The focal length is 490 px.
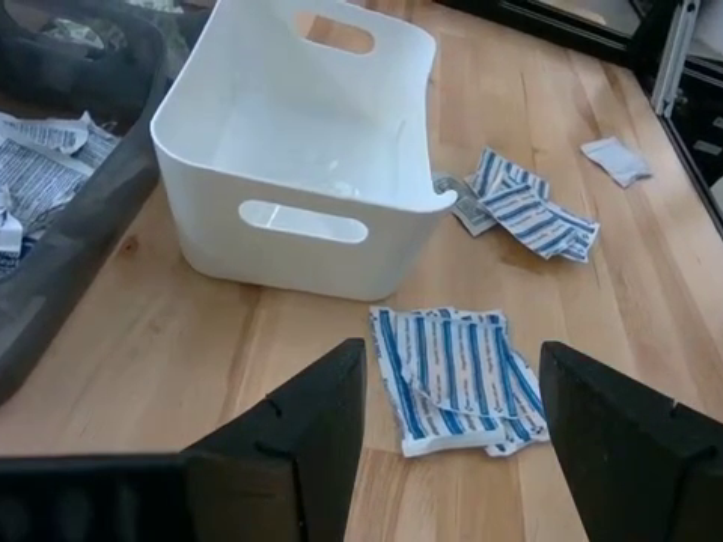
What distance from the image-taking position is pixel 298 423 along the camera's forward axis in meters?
0.069

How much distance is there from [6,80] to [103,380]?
203 mm

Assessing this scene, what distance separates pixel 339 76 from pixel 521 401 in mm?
261

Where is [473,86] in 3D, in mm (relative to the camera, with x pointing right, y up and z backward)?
(114, 186, -483)

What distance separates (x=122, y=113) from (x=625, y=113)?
51.0 cm

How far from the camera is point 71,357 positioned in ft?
0.744

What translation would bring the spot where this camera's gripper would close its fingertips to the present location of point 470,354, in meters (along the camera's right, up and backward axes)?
(0.040, -0.027, -0.160)

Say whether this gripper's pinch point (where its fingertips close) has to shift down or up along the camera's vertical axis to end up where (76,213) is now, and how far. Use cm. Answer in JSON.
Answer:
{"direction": "up", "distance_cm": 4.5}

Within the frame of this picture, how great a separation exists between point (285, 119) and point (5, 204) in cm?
19.1

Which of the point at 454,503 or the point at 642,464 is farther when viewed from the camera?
the point at 454,503

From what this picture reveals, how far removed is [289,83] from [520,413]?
0.278m

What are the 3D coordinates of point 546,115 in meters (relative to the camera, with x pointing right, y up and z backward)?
(0.188, 0.159, -0.480)

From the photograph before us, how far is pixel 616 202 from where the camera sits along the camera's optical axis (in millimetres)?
409

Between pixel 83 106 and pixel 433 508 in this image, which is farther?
pixel 83 106

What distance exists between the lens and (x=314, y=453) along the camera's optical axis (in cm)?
6.8

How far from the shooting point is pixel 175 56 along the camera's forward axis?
27.1cm

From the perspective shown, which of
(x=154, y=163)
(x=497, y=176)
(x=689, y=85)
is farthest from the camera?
(x=689, y=85)

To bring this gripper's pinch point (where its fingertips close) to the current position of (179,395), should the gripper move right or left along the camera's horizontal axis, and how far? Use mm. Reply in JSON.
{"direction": "left", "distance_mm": 102}

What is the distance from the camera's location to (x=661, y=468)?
0.194 ft

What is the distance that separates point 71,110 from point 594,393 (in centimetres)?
34.2

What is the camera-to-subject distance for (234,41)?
0.326 m

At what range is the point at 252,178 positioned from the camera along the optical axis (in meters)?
0.204

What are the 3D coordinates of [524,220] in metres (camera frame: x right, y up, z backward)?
(0.119, 0.037, -0.344)

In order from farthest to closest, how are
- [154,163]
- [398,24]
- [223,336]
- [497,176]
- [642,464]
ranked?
[497,176]
[398,24]
[154,163]
[223,336]
[642,464]

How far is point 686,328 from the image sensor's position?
12.82 inches

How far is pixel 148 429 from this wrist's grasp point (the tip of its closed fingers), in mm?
160
